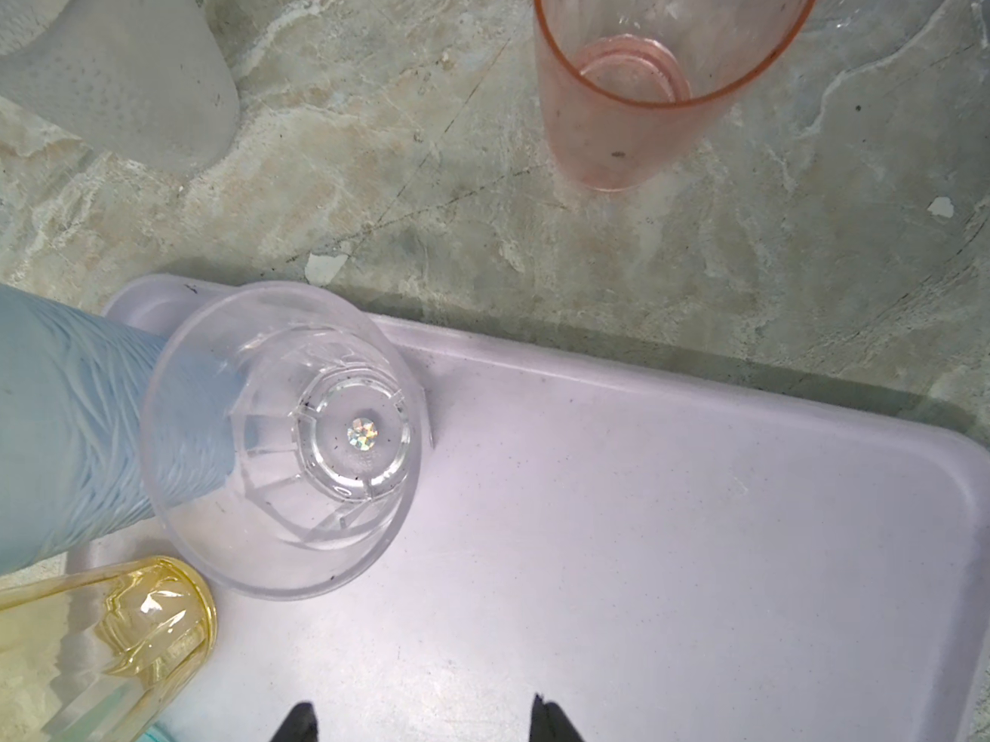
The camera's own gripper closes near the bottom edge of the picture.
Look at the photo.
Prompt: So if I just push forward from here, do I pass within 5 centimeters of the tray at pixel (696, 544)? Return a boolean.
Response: False

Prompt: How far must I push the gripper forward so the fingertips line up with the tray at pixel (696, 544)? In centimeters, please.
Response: Roughly 10.6 centimeters ahead of the tips.

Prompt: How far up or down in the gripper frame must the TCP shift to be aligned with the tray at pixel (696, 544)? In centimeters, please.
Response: Go 4.2 centimeters down.

